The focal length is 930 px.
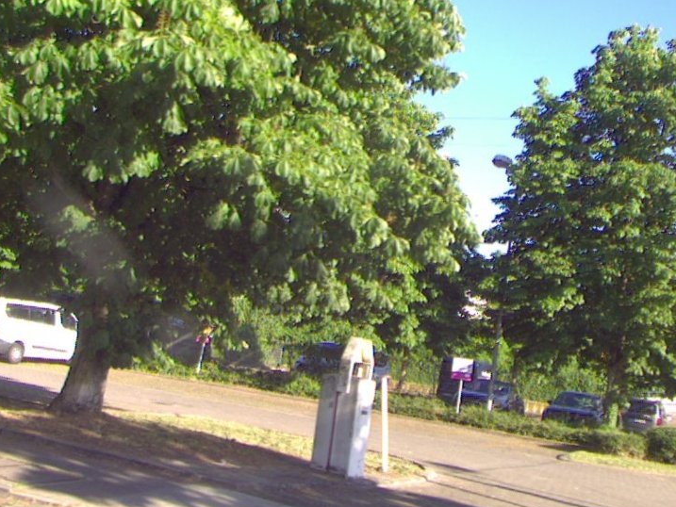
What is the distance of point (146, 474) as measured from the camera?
28.7 feet

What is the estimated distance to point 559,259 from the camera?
25.8 metres

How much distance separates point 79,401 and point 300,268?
3.51 meters

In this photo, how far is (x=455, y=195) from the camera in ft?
38.3

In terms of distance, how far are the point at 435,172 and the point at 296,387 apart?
62.2 feet

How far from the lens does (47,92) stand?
8228mm

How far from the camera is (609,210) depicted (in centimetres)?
2523

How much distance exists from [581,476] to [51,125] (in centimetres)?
1188

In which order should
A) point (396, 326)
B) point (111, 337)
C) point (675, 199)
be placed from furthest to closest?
point (396, 326) → point (675, 199) → point (111, 337)

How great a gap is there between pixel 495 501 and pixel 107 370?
4834 millimetres

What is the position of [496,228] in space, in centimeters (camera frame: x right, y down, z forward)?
(449, -64, 2703)

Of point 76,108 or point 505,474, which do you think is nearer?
point 76,108

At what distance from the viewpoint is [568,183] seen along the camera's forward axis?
27.8 metres

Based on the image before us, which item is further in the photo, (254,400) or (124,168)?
(254,400)

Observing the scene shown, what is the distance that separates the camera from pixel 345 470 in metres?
10.4

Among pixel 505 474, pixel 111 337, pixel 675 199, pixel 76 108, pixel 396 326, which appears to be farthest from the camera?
pixel 396 326

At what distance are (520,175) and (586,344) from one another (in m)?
6.50

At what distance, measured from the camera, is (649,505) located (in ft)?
45.0

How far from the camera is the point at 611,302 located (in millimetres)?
25652

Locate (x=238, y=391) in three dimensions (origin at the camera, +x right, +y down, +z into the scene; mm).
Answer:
(-3266, 4334, 29876)

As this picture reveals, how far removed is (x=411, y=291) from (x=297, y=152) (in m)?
18.2

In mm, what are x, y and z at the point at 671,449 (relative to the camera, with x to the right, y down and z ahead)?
(8203, 4687, 23076)
